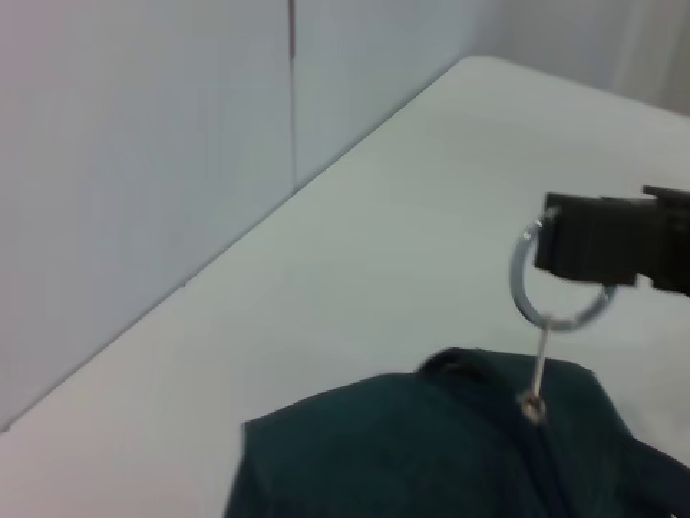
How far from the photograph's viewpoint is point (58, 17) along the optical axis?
1.210ft

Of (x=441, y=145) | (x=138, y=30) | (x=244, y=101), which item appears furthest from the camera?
(x=441, y=145)

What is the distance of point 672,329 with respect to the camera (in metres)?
0.527

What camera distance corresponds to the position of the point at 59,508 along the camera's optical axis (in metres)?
0.423

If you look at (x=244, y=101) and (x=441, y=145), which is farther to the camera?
(x=441, y=145)

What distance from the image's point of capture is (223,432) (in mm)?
458

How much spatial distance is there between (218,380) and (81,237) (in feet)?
0.357

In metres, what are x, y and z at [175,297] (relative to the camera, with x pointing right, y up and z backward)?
(-0.102, -0.023, -0.528)

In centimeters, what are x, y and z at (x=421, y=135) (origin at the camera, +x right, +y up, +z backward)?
(5.8, 9.5, -66.8)

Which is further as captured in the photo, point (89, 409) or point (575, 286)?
point (575, 286)

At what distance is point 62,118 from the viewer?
1.297 ft

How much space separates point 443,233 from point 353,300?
9.1 centimetres

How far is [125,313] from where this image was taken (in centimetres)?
50.1

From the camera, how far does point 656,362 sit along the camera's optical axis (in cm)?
50.6

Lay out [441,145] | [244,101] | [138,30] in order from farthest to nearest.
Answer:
[441,145]
[244,101]
[138,30]

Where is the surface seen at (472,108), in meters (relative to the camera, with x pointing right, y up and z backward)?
(0.103, 0.121, -0.701)

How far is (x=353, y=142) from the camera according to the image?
2.121 feet

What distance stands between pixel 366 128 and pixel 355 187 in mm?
61

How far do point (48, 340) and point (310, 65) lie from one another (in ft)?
0.754

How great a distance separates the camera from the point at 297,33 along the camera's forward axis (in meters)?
0.523

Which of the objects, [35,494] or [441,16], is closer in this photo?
[35,494]

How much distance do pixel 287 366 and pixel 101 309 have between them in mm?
107

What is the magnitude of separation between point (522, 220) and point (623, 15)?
0.597 meters
